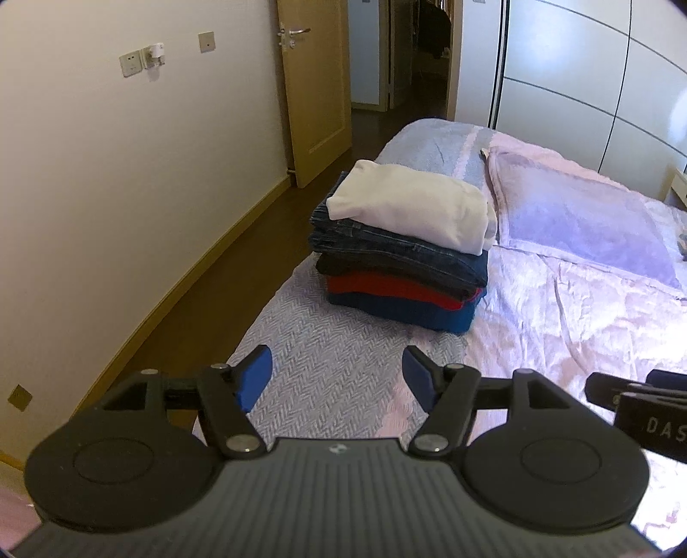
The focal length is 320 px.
distance from camera to the wall at (107, 193) (cm)? A rough figure will do. It may not be in the frame, in which case answer 'can't see it'. -> 90 centimeters.
Which is the closer of the two, the white garment or the spot at pixel (364, 47)? It may not be in the frame, in which case answer 'can't see it'. -> The white garment.
